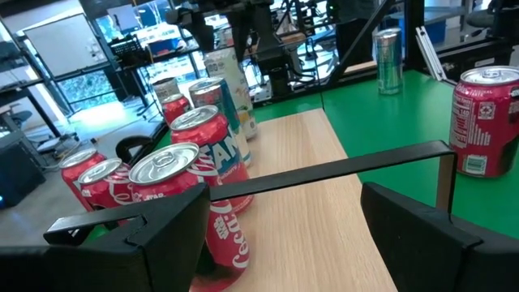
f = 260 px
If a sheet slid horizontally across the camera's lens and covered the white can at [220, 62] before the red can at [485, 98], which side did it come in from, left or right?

left

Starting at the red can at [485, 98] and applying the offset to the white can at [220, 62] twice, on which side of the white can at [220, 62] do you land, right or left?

left

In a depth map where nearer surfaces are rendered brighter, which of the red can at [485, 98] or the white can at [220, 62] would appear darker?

the white can

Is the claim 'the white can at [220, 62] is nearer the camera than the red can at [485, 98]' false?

yes

